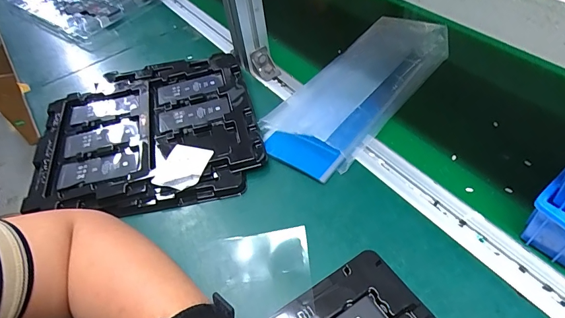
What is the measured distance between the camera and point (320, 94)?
1.518ft

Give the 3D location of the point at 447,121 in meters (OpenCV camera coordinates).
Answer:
(0.204, -0.047, 0.456)

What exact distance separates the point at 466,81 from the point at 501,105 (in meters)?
0.06

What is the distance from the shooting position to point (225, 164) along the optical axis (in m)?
0.43

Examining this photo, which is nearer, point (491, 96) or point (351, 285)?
point (351, 285)

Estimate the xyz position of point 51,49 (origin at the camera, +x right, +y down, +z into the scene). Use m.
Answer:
(-0.418, -0.197, 0.678)

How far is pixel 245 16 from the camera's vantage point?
20.30 inches

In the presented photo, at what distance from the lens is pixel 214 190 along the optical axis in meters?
0.41

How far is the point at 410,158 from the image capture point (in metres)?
0.42

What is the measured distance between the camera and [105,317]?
0.865 ft

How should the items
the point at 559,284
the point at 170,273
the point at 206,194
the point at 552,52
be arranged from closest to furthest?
1. the point at 552,52
2. the point at 170,273
3. the point at 559,284
4. the point at 206,194

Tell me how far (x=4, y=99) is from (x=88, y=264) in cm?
140.9

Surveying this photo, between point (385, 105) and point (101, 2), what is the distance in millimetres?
612

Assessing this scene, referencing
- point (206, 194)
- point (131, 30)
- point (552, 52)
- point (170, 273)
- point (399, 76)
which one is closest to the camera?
point (552, 52)

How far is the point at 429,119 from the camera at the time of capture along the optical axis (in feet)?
1.50

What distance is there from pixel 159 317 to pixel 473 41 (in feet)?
1.77

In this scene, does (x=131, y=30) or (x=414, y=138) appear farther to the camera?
(x=131, y=30)

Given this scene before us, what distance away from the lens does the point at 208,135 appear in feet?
1.55

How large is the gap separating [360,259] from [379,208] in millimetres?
63

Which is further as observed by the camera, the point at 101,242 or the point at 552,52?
the point at 101,242

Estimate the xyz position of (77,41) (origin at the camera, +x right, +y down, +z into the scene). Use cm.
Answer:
(-36.3, -20.8, 66.3)

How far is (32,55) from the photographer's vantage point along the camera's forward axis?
670mm

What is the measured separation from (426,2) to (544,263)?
0.829ft
